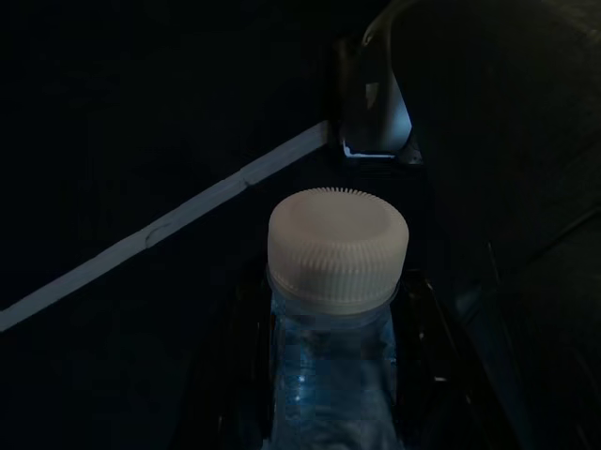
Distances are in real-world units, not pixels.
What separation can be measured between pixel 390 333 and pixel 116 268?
1.734 feet

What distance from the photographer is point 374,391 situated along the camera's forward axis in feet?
0.255

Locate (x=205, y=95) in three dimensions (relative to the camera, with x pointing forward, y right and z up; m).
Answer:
(0.476, -0.123, 0.161)

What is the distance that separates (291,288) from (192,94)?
0.458 metres

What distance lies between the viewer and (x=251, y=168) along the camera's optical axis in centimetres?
51.1

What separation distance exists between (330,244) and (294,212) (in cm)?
1.2

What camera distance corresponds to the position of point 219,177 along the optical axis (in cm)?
51.2

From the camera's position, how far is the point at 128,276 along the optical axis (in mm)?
528

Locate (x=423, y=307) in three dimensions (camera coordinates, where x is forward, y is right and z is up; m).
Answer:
(0.076, 0.024, -0.017)

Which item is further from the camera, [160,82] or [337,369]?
[160,82]

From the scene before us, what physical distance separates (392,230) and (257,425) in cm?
4.4

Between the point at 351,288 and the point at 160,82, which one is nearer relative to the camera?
the point at 351,288

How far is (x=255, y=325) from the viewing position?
7.2cm

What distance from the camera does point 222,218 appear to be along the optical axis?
0.523m

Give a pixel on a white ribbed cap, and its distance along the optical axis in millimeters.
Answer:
(339, 249), 66 millimeters

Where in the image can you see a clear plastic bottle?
(332, 376)

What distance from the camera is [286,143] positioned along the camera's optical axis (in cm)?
50.2

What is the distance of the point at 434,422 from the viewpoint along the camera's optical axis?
0.069 metres
